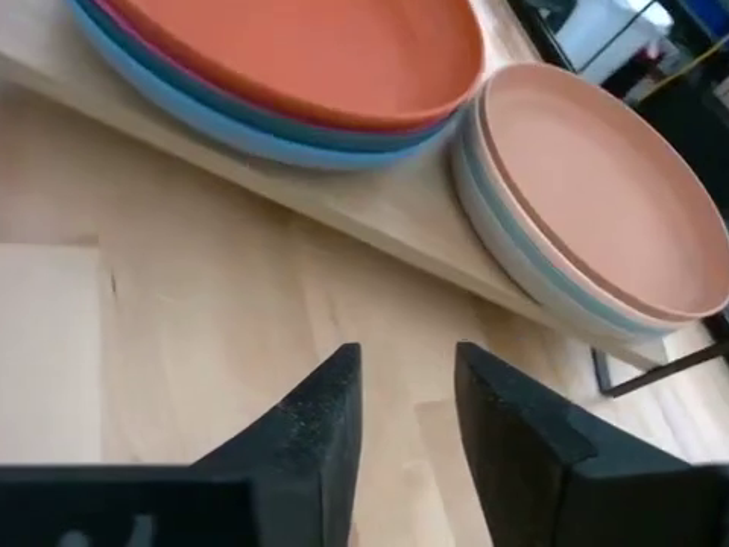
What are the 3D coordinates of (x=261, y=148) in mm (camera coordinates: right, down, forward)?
(-39, -48, 189)

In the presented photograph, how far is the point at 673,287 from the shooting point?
0.29 meters

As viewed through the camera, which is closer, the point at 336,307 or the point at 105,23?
the point at 105,23

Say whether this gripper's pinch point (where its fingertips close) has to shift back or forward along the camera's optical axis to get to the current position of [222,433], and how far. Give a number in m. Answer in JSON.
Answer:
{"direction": "forward", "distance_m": 0.087}

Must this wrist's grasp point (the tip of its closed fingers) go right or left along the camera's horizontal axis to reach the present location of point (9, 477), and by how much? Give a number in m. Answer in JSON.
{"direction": "left", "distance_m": 0.036}

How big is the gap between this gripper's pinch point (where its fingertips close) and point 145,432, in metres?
0.13

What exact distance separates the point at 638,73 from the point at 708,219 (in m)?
3.03

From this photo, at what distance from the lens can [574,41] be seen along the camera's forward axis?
95.18 inches

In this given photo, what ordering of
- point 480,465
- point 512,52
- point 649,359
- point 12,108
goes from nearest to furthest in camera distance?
point 480,465
point 12,108
point 649,359
point 512,52

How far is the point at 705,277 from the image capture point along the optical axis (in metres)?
0.29

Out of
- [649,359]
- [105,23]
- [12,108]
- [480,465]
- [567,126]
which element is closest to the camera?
[480,465]

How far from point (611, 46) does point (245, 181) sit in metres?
2.73

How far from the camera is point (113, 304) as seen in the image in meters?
0.20

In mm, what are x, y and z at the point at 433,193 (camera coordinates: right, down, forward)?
(38, -43, 268)

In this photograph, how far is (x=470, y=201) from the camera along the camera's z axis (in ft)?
0.86

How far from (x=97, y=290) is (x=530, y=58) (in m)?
0.55

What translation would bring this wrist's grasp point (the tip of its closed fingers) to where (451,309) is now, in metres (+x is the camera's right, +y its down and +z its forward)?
(0.041, 0.002, 0.188)

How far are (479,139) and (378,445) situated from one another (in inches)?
6.36

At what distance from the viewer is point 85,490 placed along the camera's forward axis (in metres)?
0.03

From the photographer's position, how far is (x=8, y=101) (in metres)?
0.23

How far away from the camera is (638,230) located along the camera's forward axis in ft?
1.04

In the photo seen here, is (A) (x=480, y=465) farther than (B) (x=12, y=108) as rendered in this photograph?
No

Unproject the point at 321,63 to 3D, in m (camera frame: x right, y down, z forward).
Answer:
(-0.020, -0.099, 0.231)

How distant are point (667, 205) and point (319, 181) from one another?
0.25 metres

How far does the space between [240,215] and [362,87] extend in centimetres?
9.0

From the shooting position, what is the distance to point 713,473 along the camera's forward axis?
0.04 metres
